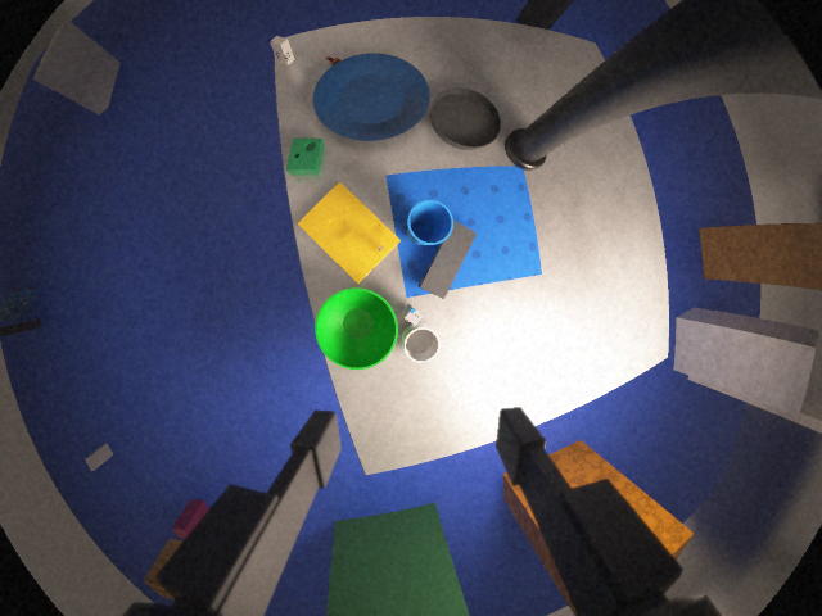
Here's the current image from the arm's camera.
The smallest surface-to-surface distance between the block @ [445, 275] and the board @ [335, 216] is 0.063 m.
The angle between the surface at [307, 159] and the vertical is 90 degrees.
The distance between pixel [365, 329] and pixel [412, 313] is 0.102 m.
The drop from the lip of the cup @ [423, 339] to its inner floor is 0.045 m.
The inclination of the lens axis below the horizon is 80 degrees.
